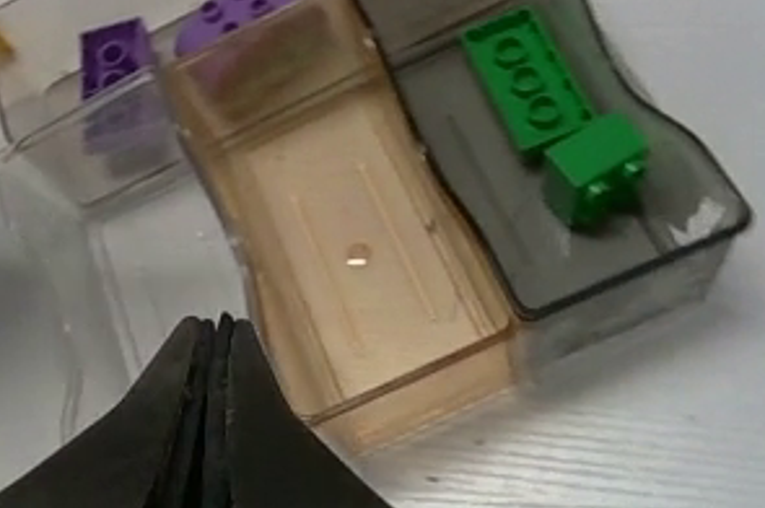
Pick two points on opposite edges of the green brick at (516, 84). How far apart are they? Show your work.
Physical span ≈ 3.3 cm
Endpoints: (491, 99), (560, 60)
Span in the image = √((560 - 491)² + (99 - 60)²) = 79 px
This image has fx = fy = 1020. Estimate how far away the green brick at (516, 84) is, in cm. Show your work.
Depth = focal length · physical span / span in the image = 1020 · 3.3 / 79 = 42.6 cm
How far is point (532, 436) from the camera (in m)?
0.367
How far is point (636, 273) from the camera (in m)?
0.313
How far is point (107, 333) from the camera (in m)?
0.429
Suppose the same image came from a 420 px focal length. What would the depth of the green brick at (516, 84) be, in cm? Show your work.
Depth = focal length · physical span / span in the image = 420 · 3.3 / 79 = 17.5 cm
